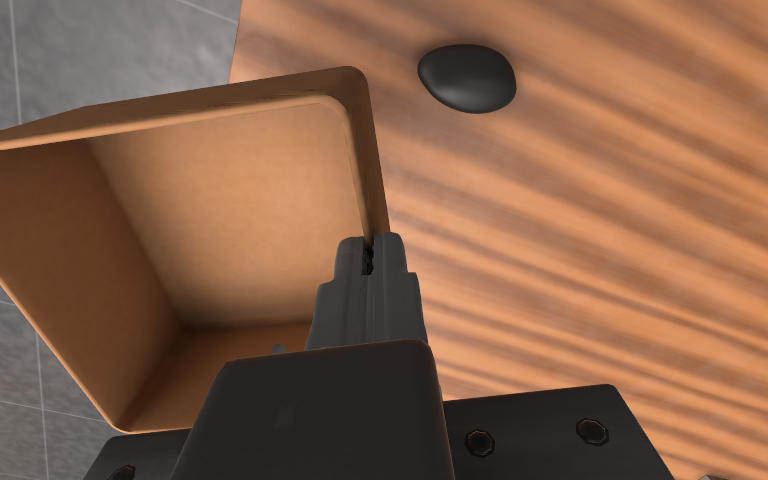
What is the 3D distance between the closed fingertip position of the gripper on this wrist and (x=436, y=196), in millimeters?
302

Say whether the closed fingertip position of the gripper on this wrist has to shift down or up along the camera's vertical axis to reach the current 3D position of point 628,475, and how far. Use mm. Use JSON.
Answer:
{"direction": "down", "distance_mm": 24}

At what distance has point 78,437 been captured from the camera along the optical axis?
182.3 cm

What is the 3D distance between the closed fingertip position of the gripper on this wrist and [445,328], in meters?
0.415

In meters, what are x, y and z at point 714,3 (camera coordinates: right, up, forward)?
(0.304, 0.217, 0.357)

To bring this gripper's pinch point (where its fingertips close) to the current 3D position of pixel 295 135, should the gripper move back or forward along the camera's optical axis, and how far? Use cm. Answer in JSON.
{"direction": "forward", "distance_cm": 5.2}

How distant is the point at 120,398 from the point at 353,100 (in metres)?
0.208

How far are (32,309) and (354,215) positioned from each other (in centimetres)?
15.8

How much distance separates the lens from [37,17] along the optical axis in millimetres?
988

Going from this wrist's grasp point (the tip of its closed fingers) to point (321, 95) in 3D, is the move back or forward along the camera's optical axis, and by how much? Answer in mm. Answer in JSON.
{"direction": "back", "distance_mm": 36}

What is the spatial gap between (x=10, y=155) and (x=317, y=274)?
159mm

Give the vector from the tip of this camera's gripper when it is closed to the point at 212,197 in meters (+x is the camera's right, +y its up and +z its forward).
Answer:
(-0.098, 0.035, 0.072)

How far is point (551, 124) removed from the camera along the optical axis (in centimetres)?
40.9

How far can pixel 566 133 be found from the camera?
0.414 m

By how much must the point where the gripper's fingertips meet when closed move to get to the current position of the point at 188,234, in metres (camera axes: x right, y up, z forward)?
(-0.119, 0.013, 0.086)

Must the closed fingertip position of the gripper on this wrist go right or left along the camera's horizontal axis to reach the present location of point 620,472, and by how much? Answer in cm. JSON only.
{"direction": "right", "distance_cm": 3.8}

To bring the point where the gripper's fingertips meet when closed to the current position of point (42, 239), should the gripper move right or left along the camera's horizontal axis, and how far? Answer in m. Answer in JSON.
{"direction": "left", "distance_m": 0.156}

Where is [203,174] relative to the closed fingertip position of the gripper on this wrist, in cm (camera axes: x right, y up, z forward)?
(-10.0, 4.7, 6.5)

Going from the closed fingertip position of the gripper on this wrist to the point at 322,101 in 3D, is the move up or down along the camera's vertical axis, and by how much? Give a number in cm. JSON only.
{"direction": "up", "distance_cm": 5.3}

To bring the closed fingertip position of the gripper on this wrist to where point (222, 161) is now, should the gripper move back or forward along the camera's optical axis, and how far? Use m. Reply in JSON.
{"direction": "forward", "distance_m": 0.061}
